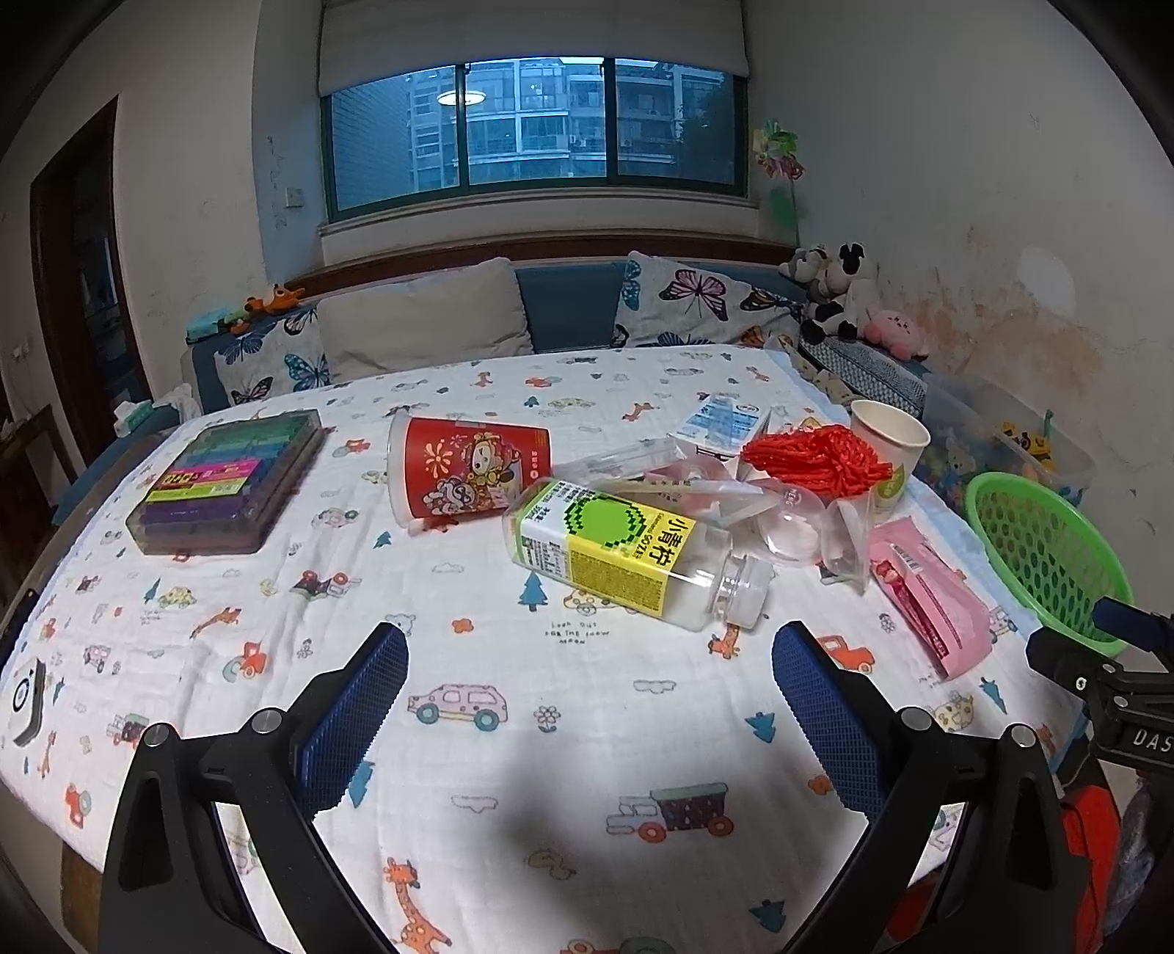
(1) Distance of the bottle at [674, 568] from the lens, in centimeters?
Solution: 23.7 cm, roughly.
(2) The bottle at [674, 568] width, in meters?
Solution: About 0.061 m across.
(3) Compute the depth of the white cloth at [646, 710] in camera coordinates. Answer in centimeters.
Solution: Maybe 21.3 cm.
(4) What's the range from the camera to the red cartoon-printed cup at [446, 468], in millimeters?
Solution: Around 303 mm.
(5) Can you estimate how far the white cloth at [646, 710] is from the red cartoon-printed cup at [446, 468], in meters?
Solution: 0.202 m
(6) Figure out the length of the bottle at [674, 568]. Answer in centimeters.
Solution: I make the bottle at [674, 568] about 16.1 cm.
